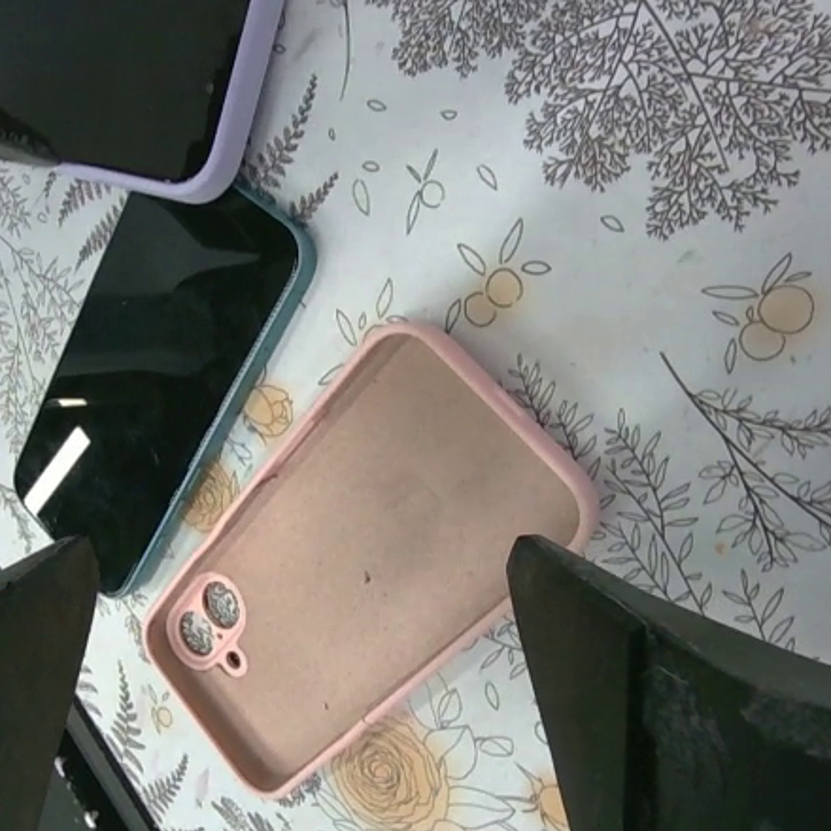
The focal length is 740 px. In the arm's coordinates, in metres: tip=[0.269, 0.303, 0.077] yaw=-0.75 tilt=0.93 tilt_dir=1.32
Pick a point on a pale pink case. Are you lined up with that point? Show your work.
Pale pink case: pixel (356, 561)
Where the gripper would land if lowered vertically: (423, 514)
Error right in the picture ≈ -0.022 m
Error up in the picture ≈ -0.016 m
Picture right, in the arm's axes = (cos(yaw), sin(yaw)) = (cos(-0.75), sin(-0.75)) = (0.732, -0.682)
Picture up, in the arm's axes = (-sin(yaw), cos(yaw)) = (0.682, 0.732)
Move = error right * picture right + error up * picture up = -0.022 * (0.732, -0.682) + (-0.016) * (0.682, 0.732) = (-0.027, 0.003) m
Target = tip + move = (0.269, 0.303) + (-0.027, 0.003) = (0.242, 0.306) m
Length of the move = sqrt((-0.027)^2 + 0.003^2) = 0.027 m
Lined up (within 0.02 m)? 0.027 >= 0.02, so no
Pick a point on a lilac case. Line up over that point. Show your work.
Lilac case: pixel (220, 169)
Where the gripper would land if lowered vertically: (423, 514)
Error right in the picture ≈ -0.055 m
Error up in the picture ≈ 0.095 m
Picture right, in the arm's axes = (cos(yaw), sin(yaw)) = (cos(-0.75), sin(-0.75)) = (0.732, -0.682)
Picture up, in the arm's axes = (-sin(yaw), cos(yaw)) = (0.682, 0.732)
Move = error right * picture right + error up * picture up = -0.055 * (0.732, -0.682) + 0.095 * (0.682, 0.732) = (0.025, 0.107) m
Target = tip + move = (0.269, 0.303) + (0.025, 0.107) = (0.294, 0.410) m
Length of the move = sqrt(0.025^2 + 0.107^2) = 0.110 m
Lined up already (within 0.02 m)? 0.110 >= 0.02, so no
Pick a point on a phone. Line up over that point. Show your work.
Phone: pixel (195, 291)
Where the gripper would land if lowered vertically: (423, 514)
Error right in the picture ≈ -0.073 m
Error up in the picture ≈ 0.063 m
Picture right, in the arm's axes = (cos(yaw), sin(yaw)) = (cos(-0.75), sin(-0.75)) = (0.732, -0.682)
Picture up, in the arm's axes = (-sin(yaw), cos(yaw)) = (0.682, 0.732)
Move = error right * picture right + error up * picture up = -0.073 * (0.732, -0.682) + 0.063 * (0.682, 0.732) = (-0.010, 0.096) m
Target = tip + move = (0.269, 0.303) + (-0.010, 0.096) = (0.259, 0.399) m
Length of the move = sqrt((-0.010)^2 + 0.096^2) = 0.097 m
Lined up already (within 0.02 m)? 0.097 >= 0.02, so no
